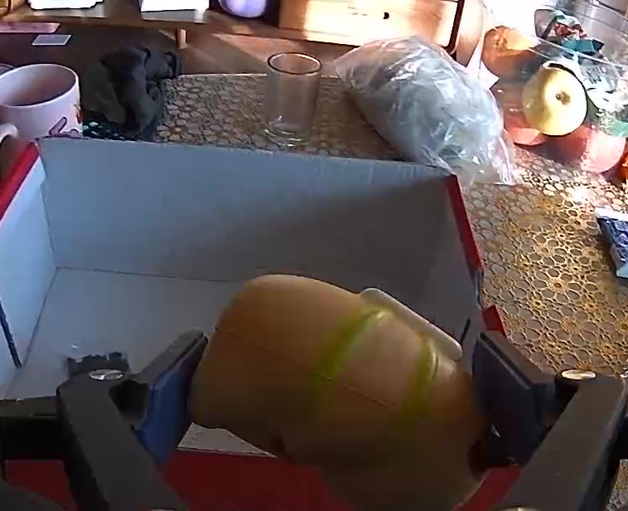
> Which one is closer to the lens, point (373, 107) or point (438, 321), in this image?
Should be point (438, 321).
> Determine whether point (268, 337) is positioned at a distance of less than 26cm from the camera.
Yes
> Which one is deeper in the image, point (71, 152) or point (424, 306)?
Looks like point (424, 306).
> Along the viewing direction, how far away is point (249, 222)? A rough figure will do.
Looks like 41cm.
> Quick one: depth of point (270, 109)? A rough figure will do.
The camera is 60cm from point (270, 109).
